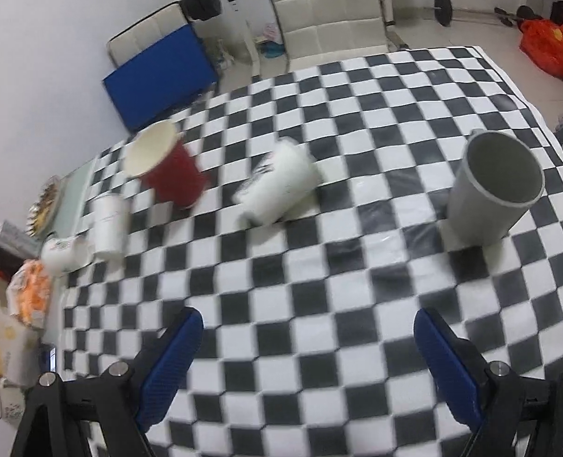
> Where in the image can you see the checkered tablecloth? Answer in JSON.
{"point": [305, 309]}
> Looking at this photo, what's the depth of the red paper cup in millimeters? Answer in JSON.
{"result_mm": 312}
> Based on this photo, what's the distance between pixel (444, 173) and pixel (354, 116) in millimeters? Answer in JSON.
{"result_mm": 154}
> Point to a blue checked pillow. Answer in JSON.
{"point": null}
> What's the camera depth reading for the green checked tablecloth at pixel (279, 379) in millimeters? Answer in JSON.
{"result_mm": null}
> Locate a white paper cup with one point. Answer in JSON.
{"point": [277, 184]}
